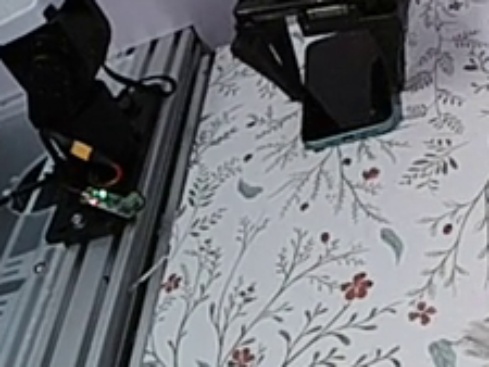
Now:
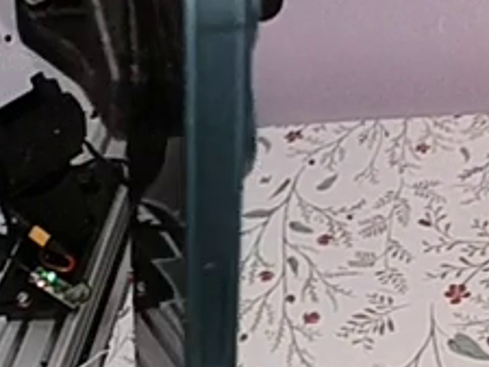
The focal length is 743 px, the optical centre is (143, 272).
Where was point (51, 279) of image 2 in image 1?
[102, 195]
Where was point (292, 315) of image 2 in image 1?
[350, 176]
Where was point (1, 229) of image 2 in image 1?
[50, 169]
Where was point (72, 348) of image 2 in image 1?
[133, 257]
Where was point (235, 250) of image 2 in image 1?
moved
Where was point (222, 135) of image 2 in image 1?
moved
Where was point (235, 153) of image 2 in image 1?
moved
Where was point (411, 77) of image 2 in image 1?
out of view
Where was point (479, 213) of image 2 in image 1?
out of view
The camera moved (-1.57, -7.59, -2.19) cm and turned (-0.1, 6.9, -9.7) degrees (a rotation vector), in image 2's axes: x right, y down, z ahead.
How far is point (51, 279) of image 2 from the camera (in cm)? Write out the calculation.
Match in image 1: (102, 195)
Lens distortion: small
With the camera's turn undone = (102, 195) rotated by (0.1, -6.9, 9.7) degrees = (26, 179)
Disparity in y = 179 − 279 = -100 px
Pixels from centre = 179 − 272 = -93 px
Depth = (focal length × move down − pixels from centre × move ahead) ÷ disparity = (743 × (-7.59) − (-93) × (-2.19)) ÷ (-100) = (-5639.37 − 203.67) ÷ (-100) = -5843.04 ÷ (-100) = 58.4 cm
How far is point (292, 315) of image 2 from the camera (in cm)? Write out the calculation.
Match in image 1: (350, 176)
Lens distortion: too large to triangulate
Estimated depth ≈ 51.1 cm
